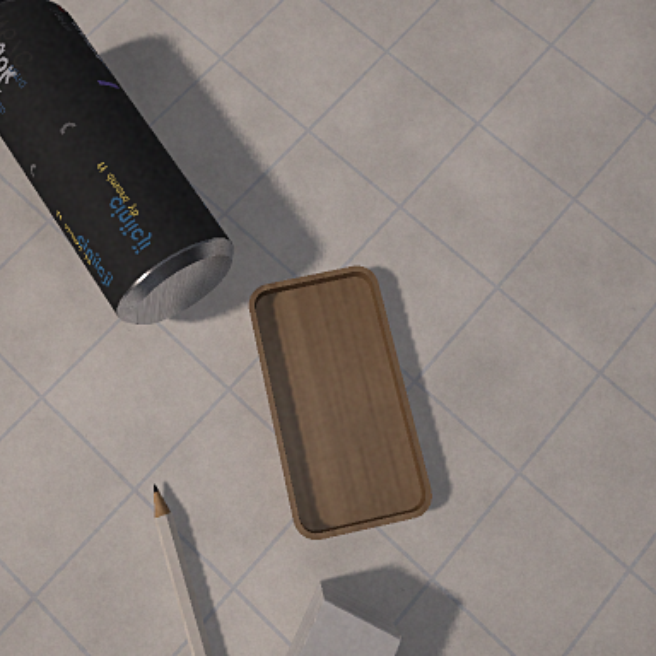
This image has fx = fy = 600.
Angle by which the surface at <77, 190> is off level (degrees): 26
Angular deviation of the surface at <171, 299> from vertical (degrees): 0
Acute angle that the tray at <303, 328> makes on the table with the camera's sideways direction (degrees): 77
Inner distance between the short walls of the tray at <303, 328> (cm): 10.0
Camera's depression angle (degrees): 78
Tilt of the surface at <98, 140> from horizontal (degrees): 11
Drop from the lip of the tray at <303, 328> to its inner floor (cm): 0.8
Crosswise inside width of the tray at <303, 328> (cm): 5.1
